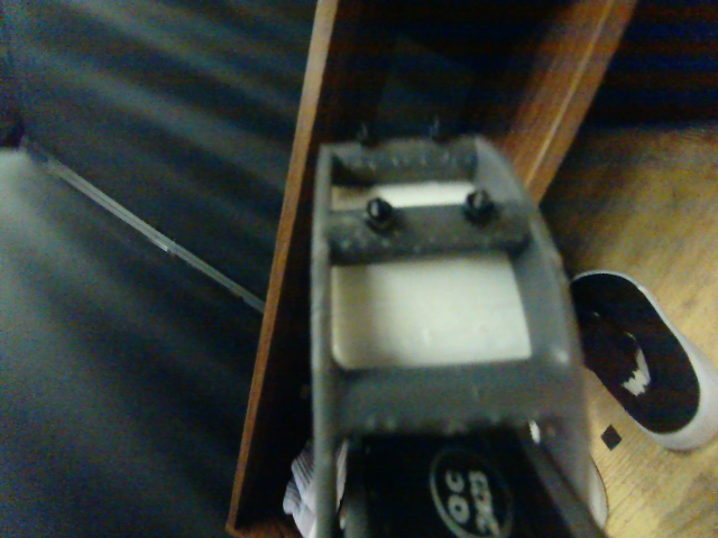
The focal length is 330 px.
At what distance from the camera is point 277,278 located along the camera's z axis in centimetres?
25.4

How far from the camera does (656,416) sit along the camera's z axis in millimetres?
183

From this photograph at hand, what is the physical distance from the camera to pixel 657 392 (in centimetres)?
18.6

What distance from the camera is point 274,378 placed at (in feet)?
0.966

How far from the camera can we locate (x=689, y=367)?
0.172m

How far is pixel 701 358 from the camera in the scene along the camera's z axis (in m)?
0.169

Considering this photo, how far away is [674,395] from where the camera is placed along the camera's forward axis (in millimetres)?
176

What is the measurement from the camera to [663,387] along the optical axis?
0.604 feet

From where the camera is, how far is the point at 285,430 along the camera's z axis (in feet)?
1.232
